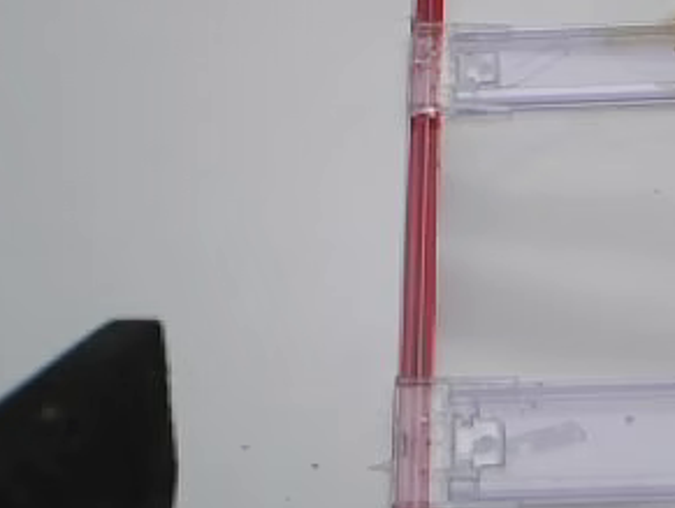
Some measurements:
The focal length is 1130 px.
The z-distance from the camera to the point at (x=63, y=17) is 446 mm.
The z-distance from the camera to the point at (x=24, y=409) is 102 mm.
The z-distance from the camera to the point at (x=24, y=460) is 94 mm.
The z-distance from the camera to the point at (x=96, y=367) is 108 mm.
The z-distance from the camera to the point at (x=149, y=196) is 400 mm.
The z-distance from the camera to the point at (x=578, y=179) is 373 mm.
